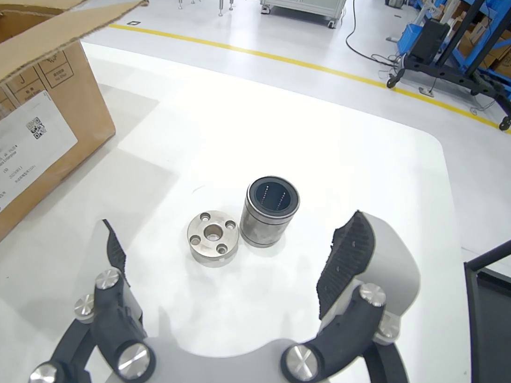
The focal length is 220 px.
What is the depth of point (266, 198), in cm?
24.2
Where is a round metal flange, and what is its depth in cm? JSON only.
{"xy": [212, 243], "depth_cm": 23.3}
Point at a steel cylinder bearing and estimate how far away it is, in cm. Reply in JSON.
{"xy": [268, 215], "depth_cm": 20.1}
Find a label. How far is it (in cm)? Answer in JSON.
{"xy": [8, 157], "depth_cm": 22.4}
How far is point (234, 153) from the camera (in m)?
0.335
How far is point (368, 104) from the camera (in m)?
1.556
